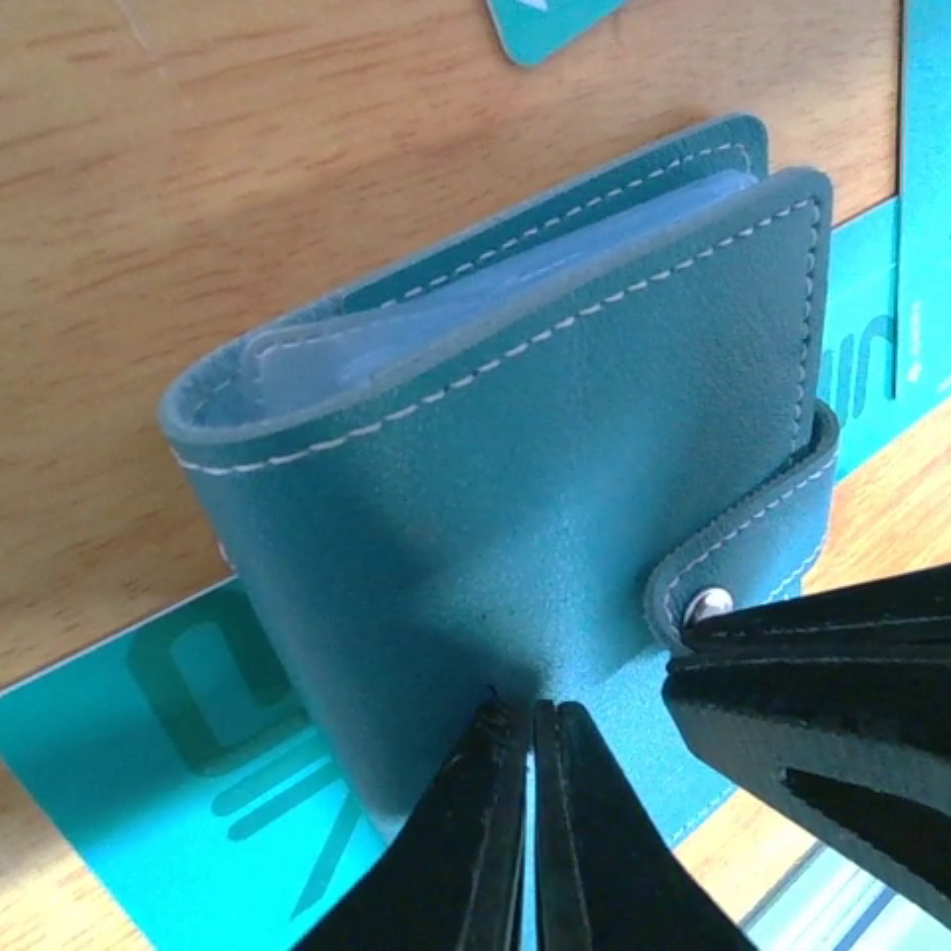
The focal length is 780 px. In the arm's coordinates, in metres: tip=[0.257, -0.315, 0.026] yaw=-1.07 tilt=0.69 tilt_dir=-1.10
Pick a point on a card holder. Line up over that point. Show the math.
Card holder: pixel (490, 456)
Where the gripper would land: (453, 673)
Error right in the image ≈ -0.006 m (measured in the arm's xy plane; from this camera angle, the point appears right of the landing spot)
Error up in the image ≈ 0.042 m
Image right, in the arm's axes = (cos(yaw), sin(yaw)) = (cos(-1.07), sin(-1.07)) = (0.480, -0.877)
Image up, in the arm's axes = (-sin(yaw), cos(yaw)) = (0.877, 0.480)
Move = error right × image right + error up × image up = -0.006 × (0.480, -0.877) + 0.042 × (0.877, 0.480) = (0.034, 0.025) m
New position = tip + move = (0.257, -0.315) + (0.034, 0.025) = (0.291, -0.290) m
Distance to move = √(0.034² + 0.025²) = 0.042 m
Already lined up (within 0.02 m)? 0.042 ≥ 0.02, so no
